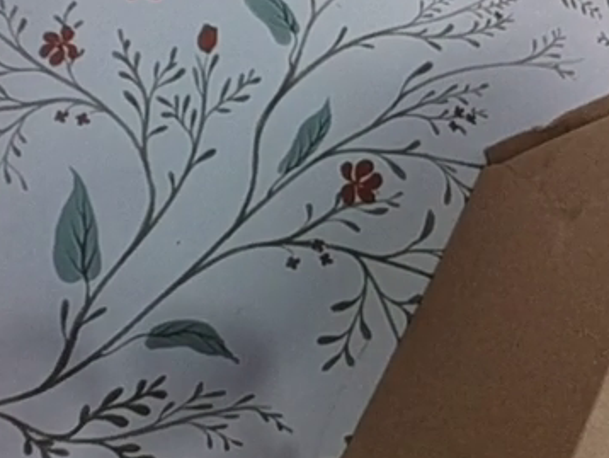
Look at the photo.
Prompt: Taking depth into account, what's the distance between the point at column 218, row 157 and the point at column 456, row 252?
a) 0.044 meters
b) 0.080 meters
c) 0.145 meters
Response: b)

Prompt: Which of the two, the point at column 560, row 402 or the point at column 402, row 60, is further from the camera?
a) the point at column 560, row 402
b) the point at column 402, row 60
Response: b)

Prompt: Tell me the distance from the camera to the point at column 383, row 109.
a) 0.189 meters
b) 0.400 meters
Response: a)

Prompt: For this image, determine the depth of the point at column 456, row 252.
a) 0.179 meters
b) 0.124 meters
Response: a)

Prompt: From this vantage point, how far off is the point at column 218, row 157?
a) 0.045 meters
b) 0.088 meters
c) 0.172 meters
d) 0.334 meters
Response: c)

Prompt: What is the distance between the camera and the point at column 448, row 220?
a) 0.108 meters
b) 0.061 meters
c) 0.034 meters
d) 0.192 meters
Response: d)

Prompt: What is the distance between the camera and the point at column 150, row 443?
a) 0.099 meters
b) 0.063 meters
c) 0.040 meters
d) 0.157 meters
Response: d)

